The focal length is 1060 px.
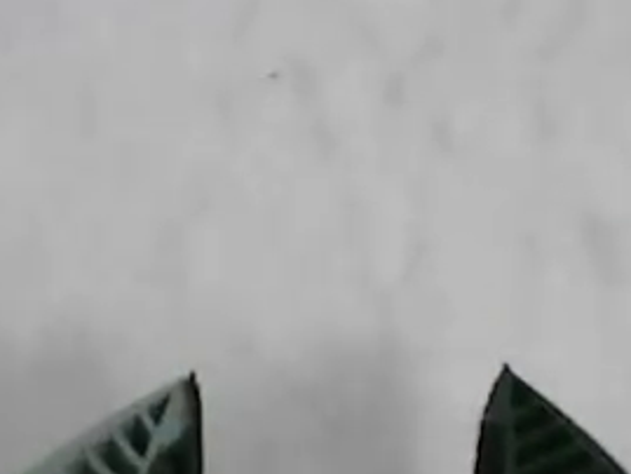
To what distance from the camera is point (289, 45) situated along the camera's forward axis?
159 millimetres

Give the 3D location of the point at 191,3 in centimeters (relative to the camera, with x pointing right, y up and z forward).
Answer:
(-1.9, 3.5, 15.9)

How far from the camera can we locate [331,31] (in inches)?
6.27

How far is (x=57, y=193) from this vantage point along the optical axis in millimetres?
157

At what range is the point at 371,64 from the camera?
15.9 cm

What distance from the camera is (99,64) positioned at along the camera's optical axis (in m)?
0.158

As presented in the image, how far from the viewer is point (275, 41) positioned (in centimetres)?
15.9

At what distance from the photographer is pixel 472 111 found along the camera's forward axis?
0.521 ft

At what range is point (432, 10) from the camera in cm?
16.0

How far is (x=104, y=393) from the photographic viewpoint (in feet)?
0.507

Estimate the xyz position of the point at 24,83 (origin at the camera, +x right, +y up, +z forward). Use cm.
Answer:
(-4.4, 2.3, 15.8)

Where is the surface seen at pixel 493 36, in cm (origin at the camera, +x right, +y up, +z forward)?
(2.6, 3.0, 16.0)
